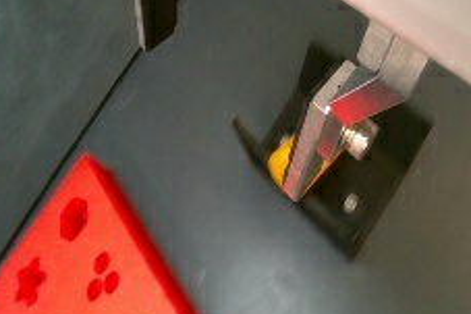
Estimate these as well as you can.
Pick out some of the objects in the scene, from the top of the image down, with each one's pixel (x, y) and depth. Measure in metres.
- black metal bracket: [351, 196], 0.289 m
- metal bolt: [351, 202], 0.287 m

